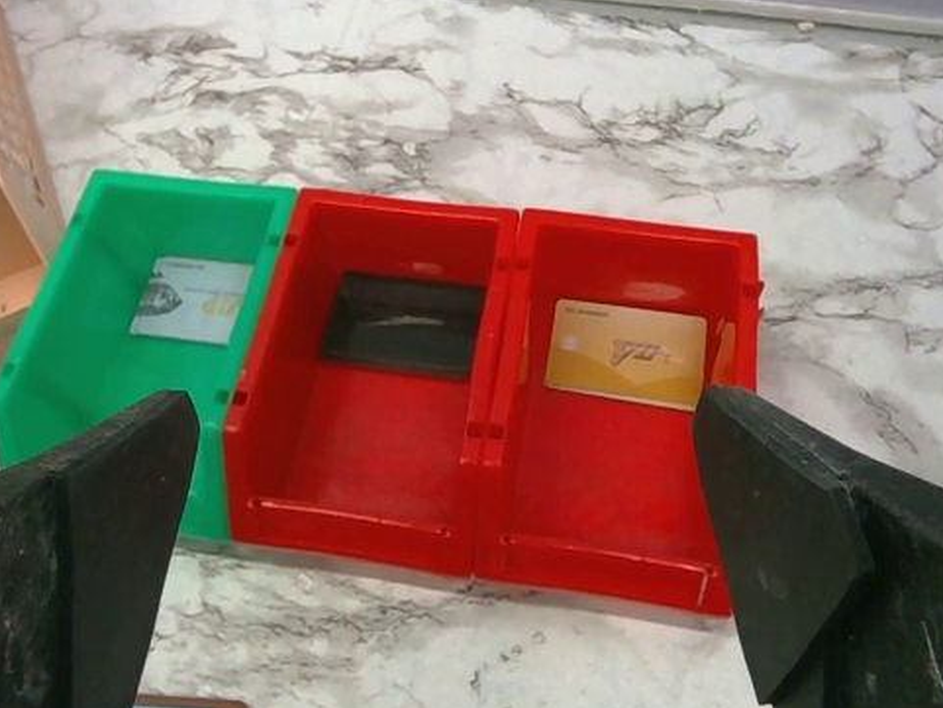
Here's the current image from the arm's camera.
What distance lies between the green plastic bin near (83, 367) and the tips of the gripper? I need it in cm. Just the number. 38.1
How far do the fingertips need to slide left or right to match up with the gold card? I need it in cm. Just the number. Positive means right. 8.8
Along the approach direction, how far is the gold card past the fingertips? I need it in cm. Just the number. 19.9
